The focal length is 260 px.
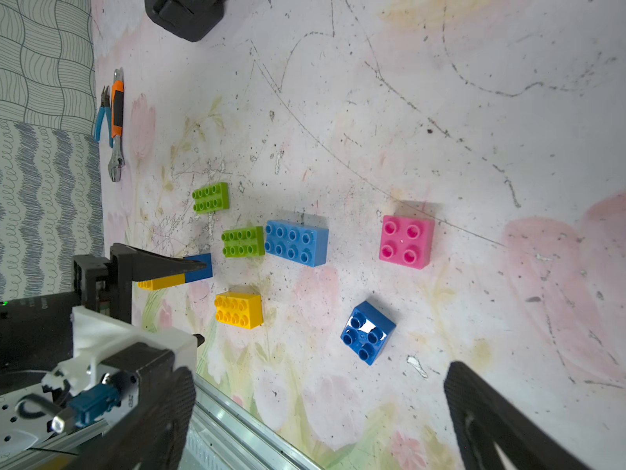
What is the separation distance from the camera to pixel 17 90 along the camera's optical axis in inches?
21.53

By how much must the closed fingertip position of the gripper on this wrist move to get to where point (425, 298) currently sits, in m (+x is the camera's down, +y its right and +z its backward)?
(-0.005, 0.083, -0.102)

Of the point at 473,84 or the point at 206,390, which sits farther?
the point at 206,390

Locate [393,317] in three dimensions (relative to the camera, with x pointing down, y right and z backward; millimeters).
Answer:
(63, 66, -215)

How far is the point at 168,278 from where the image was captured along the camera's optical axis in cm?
32.1

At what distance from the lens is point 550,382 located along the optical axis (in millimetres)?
157

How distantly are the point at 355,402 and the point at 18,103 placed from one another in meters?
0.824

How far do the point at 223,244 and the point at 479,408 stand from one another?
32.5cm

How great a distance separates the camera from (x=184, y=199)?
0.405 meters

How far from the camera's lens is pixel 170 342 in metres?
0.169

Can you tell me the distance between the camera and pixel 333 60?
0.231 metres

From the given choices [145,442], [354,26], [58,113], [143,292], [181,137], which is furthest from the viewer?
[58,113]

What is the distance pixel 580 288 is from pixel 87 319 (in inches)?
12.27

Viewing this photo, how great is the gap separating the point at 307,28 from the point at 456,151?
0.179 m

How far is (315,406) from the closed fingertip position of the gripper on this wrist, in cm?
21.0

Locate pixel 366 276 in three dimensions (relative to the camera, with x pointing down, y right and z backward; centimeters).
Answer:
(3.3, 4.6, -22.7)

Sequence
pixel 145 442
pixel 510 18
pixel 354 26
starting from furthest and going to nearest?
pixel 354 26 → pixel 510 18 → pixel 145 442

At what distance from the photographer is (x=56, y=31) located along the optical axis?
0.583m

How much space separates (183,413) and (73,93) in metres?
0.823

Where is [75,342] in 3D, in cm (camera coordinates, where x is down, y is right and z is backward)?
(7.1, -17.0, -19.1)

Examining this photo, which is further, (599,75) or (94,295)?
(94,295)

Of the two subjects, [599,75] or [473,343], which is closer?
[599,75]

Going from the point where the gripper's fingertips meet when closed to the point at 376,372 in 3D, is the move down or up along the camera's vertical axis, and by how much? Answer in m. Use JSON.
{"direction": "down", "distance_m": 0.061}

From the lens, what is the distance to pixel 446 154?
0.182m

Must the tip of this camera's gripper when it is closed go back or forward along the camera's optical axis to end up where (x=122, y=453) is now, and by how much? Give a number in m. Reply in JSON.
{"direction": "back", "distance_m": 0.032}

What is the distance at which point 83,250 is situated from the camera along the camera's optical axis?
0.656 metres

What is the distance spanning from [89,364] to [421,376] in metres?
0.225
